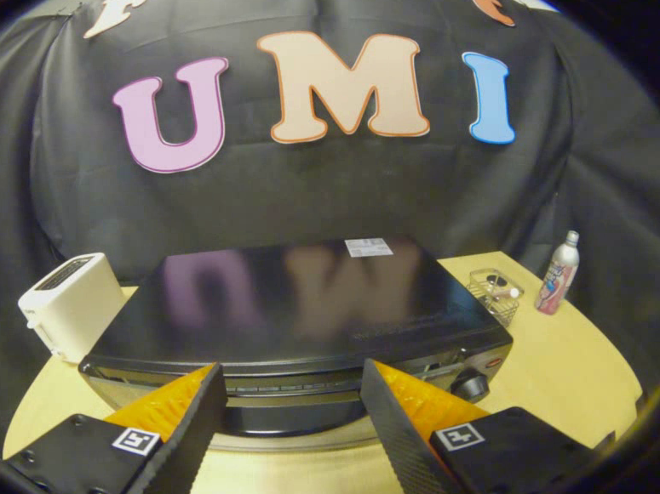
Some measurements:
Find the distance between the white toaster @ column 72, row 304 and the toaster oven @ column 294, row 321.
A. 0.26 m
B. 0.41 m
B
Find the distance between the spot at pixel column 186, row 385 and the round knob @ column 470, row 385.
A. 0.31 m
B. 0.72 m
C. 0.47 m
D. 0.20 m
D
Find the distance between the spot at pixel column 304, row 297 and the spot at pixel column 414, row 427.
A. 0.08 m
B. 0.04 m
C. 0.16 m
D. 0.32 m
C
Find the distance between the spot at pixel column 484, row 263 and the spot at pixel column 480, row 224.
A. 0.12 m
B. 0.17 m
A
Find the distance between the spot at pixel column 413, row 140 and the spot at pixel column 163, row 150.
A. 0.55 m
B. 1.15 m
A
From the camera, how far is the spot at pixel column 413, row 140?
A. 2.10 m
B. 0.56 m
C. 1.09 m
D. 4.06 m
B
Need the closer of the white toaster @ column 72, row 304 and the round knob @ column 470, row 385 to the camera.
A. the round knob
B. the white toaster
A
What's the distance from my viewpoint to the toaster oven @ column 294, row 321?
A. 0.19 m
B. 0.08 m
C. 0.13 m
A
